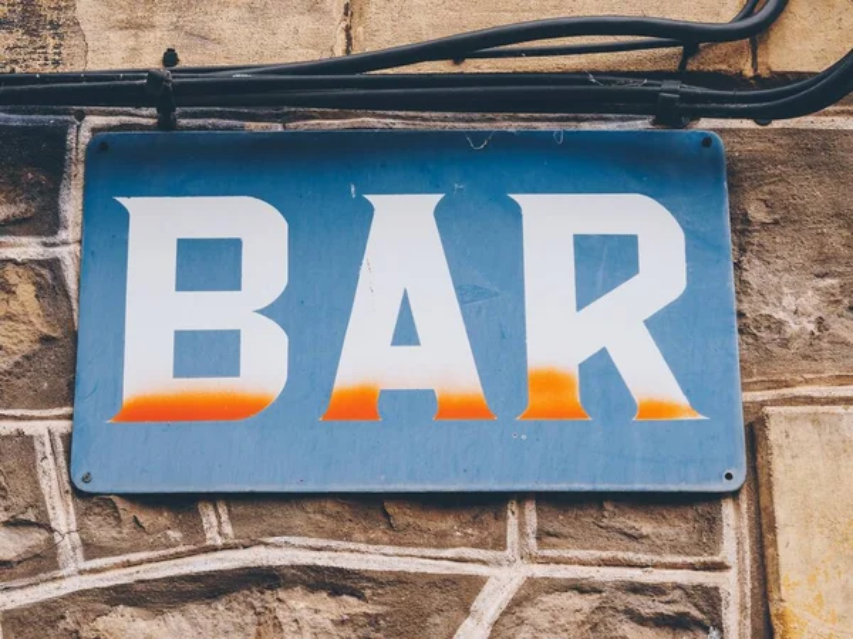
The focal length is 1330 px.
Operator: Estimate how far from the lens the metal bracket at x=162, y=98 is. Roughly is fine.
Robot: 4 feet
